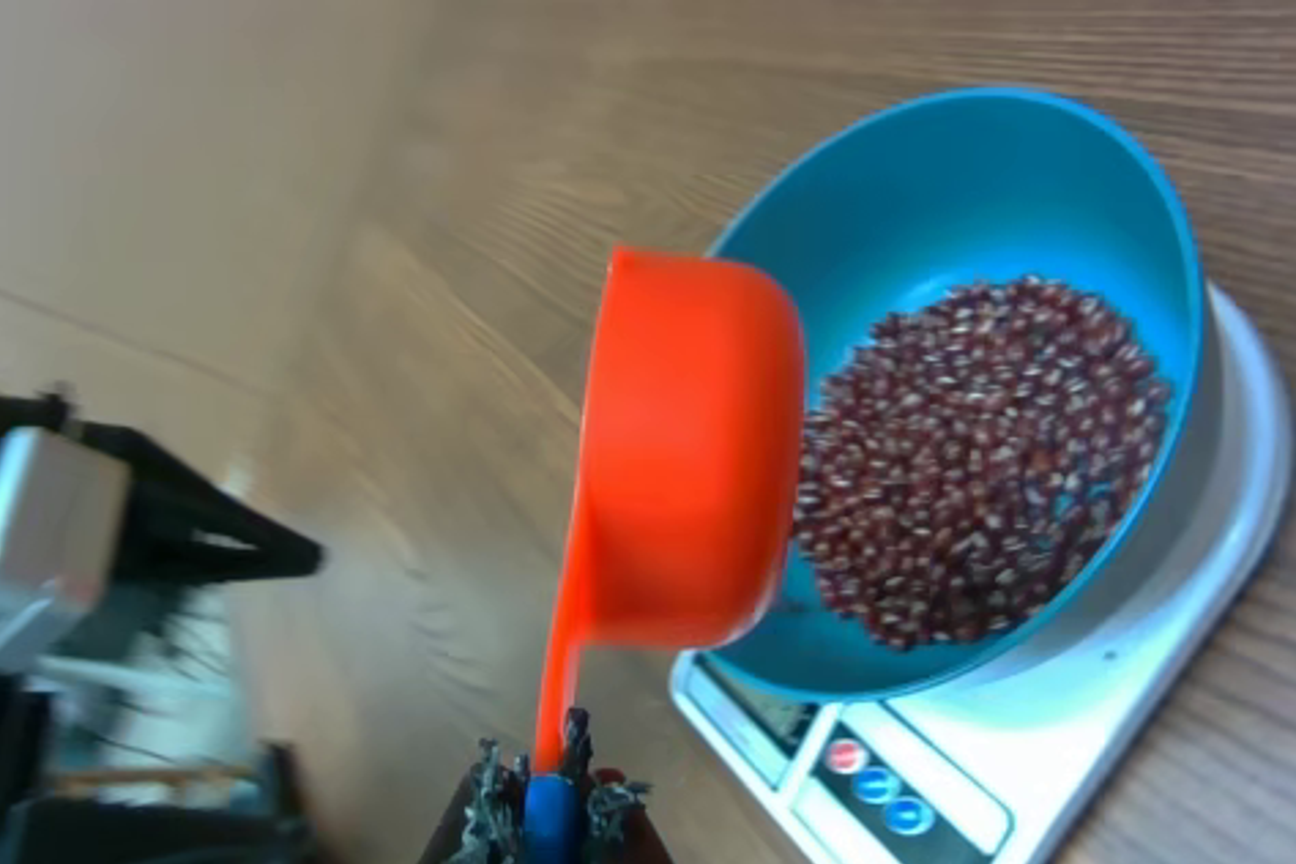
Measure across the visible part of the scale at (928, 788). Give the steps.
Real size ≈ 18.0 cm
Opposite edges: (795, 836), (1284, 496)
Size in pixels = sqrt((1284 - 795)^2 + (836 - 496)^2) = 596 px
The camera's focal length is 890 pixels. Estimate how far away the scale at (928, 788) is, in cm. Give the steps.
Distance = focal length * real size / size in pixels = 890 * 18.0 / 596 = 26.9 cm
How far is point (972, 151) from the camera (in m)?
0.25
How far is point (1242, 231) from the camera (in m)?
0.27
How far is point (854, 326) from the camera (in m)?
0.31
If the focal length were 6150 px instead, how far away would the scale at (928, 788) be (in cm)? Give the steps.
Distance = focal length * real size / size in pixels = 6150 * 18.0 / 596 = 185.7 cm
